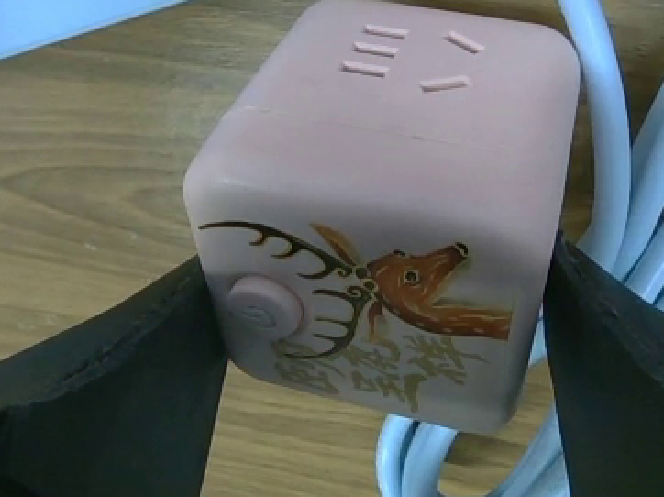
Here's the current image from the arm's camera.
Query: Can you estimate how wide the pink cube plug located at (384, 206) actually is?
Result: 54 mm
